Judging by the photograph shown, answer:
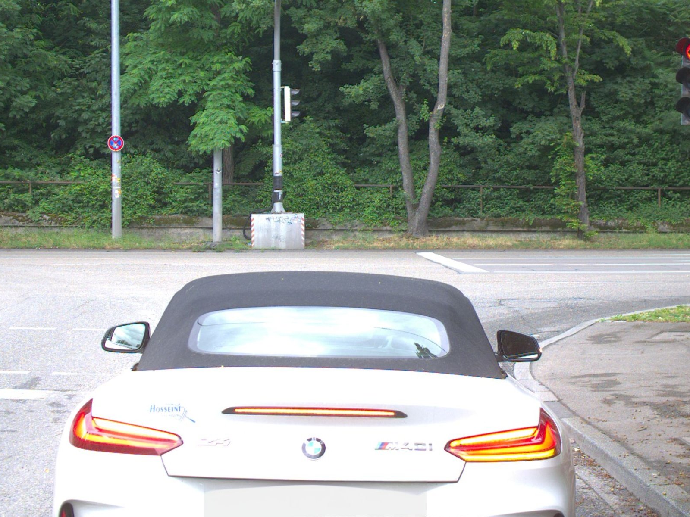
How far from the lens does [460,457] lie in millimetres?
4716

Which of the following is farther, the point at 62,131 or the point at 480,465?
the point at 62,131

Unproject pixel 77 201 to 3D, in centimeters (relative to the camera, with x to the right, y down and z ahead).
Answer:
(-740, -156, 4085)

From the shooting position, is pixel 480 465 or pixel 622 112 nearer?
pixel 480 465

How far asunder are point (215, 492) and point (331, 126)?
1505 inches

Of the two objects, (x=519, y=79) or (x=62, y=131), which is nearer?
(x=519, y=79)

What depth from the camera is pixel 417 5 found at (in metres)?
41.1

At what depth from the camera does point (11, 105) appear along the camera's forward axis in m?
40.9

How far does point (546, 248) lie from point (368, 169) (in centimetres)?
687

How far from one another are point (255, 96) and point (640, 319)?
3005cm

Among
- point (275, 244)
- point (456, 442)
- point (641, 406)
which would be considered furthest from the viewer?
point (275, 244)

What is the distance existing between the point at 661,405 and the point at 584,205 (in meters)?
28.6

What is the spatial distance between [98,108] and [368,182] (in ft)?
26.2

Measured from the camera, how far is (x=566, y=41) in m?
38.9

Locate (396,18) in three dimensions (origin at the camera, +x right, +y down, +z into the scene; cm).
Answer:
(138, -631, 3903)

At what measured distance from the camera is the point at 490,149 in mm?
41504

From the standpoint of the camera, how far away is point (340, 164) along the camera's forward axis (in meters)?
41.1

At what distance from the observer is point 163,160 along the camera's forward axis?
4134 centimetres

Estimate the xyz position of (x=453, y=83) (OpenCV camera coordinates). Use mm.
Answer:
(2897, -4622, 39301)

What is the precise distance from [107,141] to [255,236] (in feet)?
17.7

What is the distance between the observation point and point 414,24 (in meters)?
40.0

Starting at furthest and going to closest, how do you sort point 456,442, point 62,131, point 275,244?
point 62,131
point 275,244
point 456,442

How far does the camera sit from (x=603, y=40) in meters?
39.2
